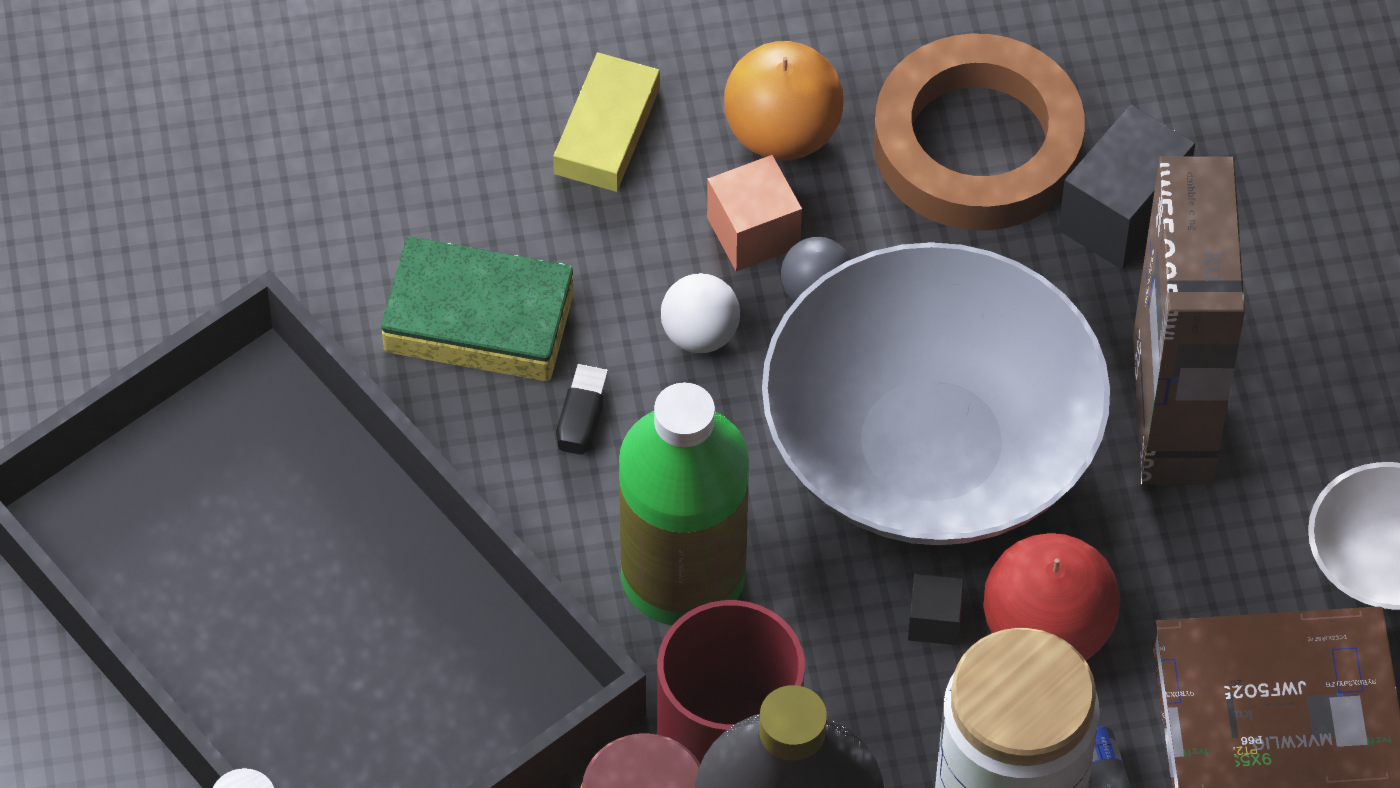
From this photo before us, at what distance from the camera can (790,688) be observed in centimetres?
225.7

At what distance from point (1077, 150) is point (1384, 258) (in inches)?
7.02

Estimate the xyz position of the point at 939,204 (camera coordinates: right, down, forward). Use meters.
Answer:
(0.131, -0.104, 2.744)

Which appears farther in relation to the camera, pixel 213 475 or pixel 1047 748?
pixel 213 475

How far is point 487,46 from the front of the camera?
2.820 m

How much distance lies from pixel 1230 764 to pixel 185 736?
1.746ft

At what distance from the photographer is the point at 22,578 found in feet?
8.653

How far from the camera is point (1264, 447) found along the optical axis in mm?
2686

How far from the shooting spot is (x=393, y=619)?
2.625 metres

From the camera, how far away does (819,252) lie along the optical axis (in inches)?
106.36

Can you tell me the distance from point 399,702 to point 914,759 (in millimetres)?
268

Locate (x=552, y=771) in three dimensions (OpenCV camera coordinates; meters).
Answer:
(-0.076, 0.193, 2.567)

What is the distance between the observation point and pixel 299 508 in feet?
8.725

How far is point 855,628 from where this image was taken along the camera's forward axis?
8.619 feet

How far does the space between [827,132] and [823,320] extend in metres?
0.125

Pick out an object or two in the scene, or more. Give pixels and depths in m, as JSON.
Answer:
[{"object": "sponge", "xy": [477, 308], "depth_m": 2.697}, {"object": "jar", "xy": [1019, 715], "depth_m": 2.431}]

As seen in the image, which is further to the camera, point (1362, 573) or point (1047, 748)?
point (1362, 573)

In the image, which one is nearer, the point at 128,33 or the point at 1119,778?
the point at 1119,778
